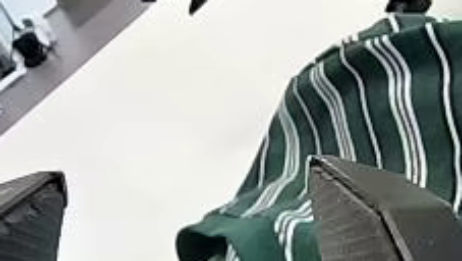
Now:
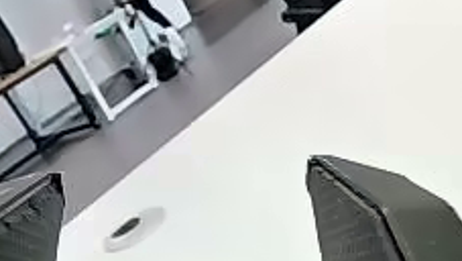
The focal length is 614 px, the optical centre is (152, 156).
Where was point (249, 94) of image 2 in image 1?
[90, 73]
